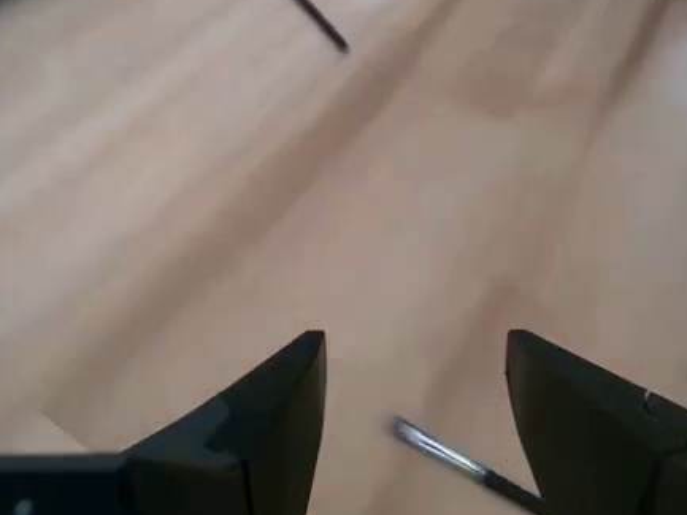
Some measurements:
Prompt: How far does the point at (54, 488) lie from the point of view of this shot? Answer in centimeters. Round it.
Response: about 4 cm

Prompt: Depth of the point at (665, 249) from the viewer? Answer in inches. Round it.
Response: about 10 in

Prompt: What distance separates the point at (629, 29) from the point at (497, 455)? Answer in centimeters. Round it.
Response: about 32 cm

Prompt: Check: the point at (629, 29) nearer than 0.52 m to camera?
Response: yes

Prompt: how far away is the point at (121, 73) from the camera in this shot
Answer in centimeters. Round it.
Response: about 33 cm

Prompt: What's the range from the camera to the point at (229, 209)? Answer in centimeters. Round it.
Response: about 27 cm

